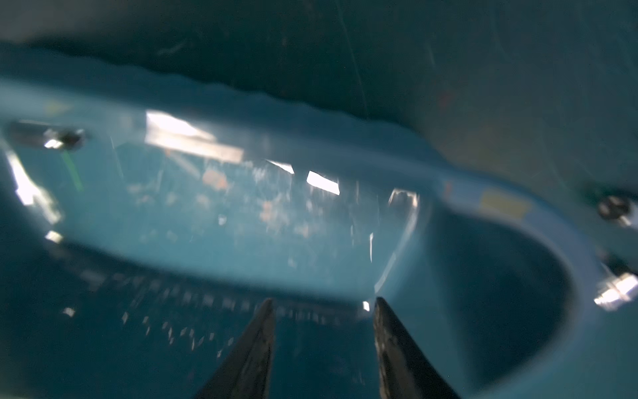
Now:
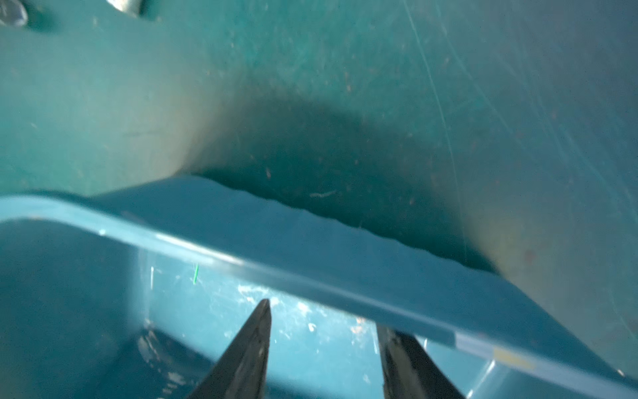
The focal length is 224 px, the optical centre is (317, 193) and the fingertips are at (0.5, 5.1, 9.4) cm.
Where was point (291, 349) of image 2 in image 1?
[210, 244]
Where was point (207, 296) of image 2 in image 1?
[102, 201]
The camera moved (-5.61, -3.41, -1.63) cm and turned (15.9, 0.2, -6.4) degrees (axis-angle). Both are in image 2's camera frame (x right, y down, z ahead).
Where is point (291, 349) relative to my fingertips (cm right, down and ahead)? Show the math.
In image 1: (210, 244)
Lens distortion: small
Without the rotation = (210, 244) rotated by (-15.9, -0.2, 6.4) degrees = (189, 301)
Disparity in x = 189 - 291 = -102 px
Pixels from centre = 189 - 317 = -128 px
Depth = (focal length * move right - pixels from centre * move ahead) / disparity = (224 * (-5.61) - (-128) * (-1.63)) / (-102) = (-1256.64 - 208.64) / (-102) = -1465.28 / (-102) = 14.4 cm
Right of the camera ~ -1.6 cm
Down from the camera ~ 9.4 cm
From the fingertips = (right, down, depth) - fingertips = (-1.6, 9.4, 14.4) - (0.5, 5.1, 9.4) = (-2.1, 4.3, 5.0) cm
Would closing now pinch that exact spot? no
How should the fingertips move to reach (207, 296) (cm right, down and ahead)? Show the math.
In image 1: (102, 201)
Lens distortion: small
Without the rotation = (102, 201) rotated by (-15.9, -0.2, 6.4) degrees = (90, 240)
Disparity in x = 90 - 207 = -117 px
Pixels from centre = 90 - 317 = -227 px
Depth = (focal length * move right - pixels from centre * move ahead) / disparity = (224 * (-5.61) - (-227) * (-1.63)) / (-117) = (-1256.64 - 370.01) / (-117) = -1626.65 / (-117) = 13.9 cm
Right of the camera ~ -6.8 cm
Down from the camera ~ 6.0 cm
From the fingertips = (right, down, depth) - fingertips = (-6.8, 6.0, 13.9) - (0.5, 5.1, 9.4) = (-7.3, 0.9, 4.5) cm
Would closing now pinch that exact spot? no
